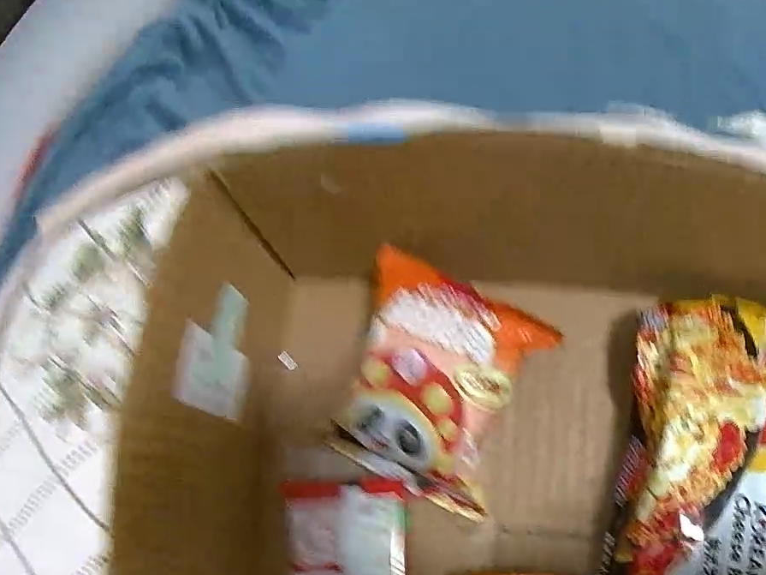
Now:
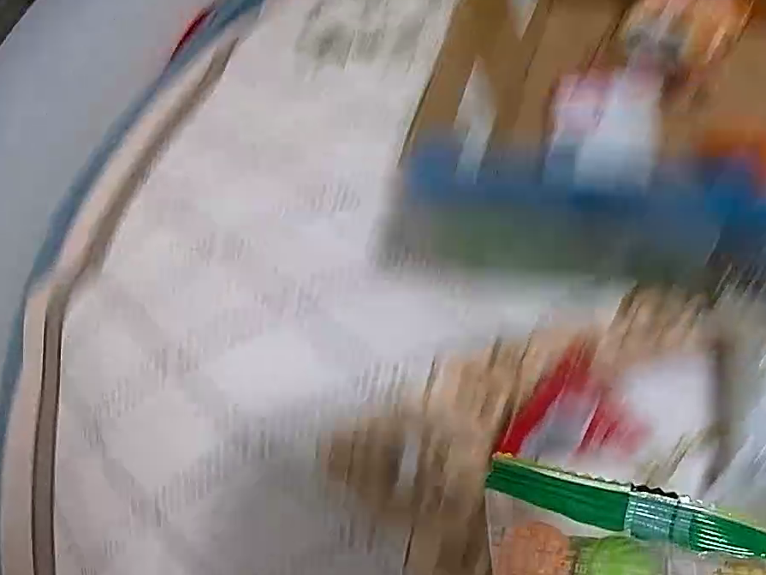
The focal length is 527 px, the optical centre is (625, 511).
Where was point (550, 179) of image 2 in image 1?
out of view
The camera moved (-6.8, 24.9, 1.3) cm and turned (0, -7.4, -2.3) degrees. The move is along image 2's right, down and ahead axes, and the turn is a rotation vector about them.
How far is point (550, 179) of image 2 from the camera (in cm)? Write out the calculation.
In image 1: out of view, so can't triangulate
Estimated depth ≈ 17.0 cm
